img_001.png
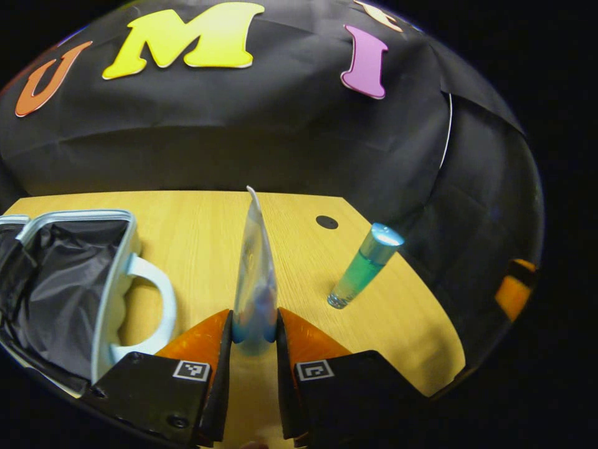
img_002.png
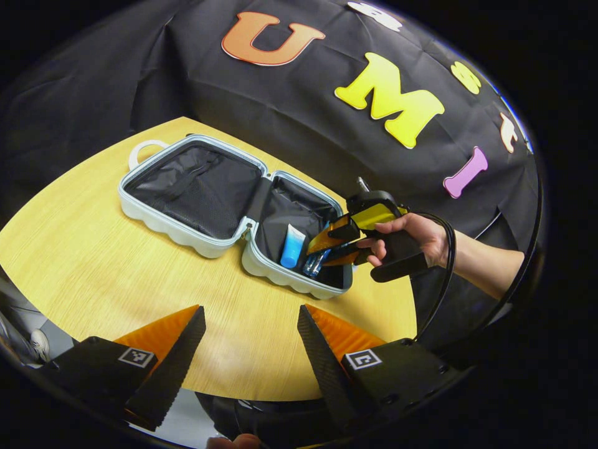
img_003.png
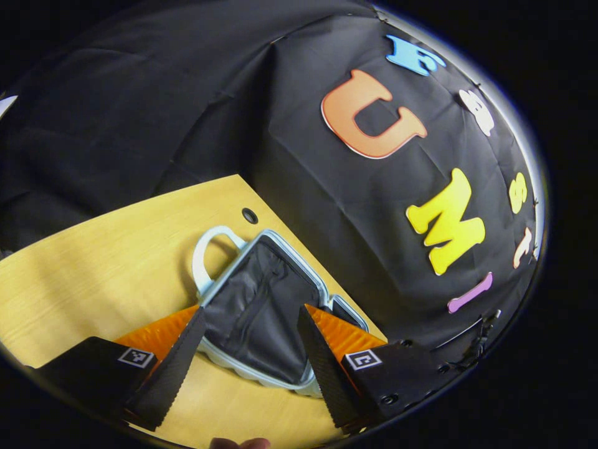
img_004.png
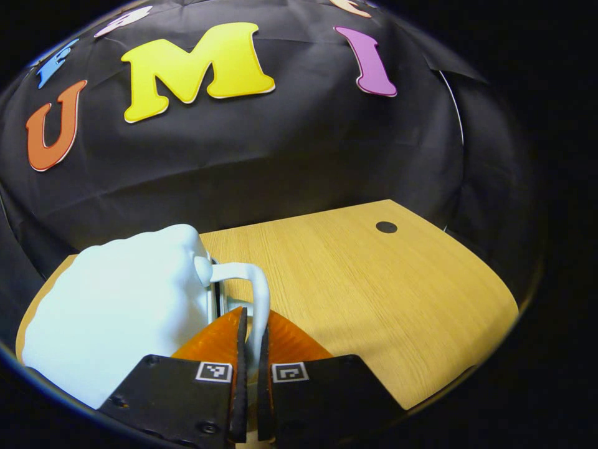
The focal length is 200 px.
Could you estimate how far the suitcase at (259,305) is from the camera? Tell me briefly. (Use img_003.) Around 258 millimeters.
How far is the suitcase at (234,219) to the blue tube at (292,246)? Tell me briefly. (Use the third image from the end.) My estimate is 131 millimeters.
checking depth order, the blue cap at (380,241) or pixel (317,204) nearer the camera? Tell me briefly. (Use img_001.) The blue cap at (380,241) is closest.
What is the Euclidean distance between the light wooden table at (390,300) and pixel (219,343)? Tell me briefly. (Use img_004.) I'd say 257 millimeters.
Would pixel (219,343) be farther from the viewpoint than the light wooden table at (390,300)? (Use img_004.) nope
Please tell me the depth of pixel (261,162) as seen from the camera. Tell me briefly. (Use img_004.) The depth is 391 millimeters.
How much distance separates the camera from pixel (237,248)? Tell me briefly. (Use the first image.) That's 293 millimeters.
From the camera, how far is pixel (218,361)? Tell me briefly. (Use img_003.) I'd estimate 157 millimeters.
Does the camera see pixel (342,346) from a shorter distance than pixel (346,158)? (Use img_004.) yep
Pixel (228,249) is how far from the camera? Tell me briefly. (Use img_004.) 390 millimeters from the camera.
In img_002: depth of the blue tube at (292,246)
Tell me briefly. Close to 387 millimeters.
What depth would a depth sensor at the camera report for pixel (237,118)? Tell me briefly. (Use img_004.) Somewhere near 329 millimeters.
